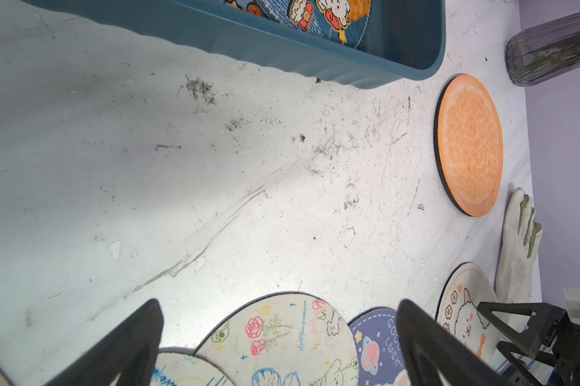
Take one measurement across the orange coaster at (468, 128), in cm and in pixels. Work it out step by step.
Actual size: about 21.0 cm
Edge pixels: (461, 75), (476, 216)
Apparent size = sqrt((476 - 461)^2 + (216 - 75)^2) = 142 px
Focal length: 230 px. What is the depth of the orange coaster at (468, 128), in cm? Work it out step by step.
Distance from the camera = focal length * actual size / apparent size = 230 * 21.0 / 142 = 34.0 cm
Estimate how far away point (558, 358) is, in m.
0.28
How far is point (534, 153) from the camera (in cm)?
51.4
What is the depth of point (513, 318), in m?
0.33
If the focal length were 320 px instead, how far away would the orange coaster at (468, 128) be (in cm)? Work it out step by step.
Distance from the camera = focal length * actual size / apparent size = 320 * 21.0 / 142 = 47.3 cm
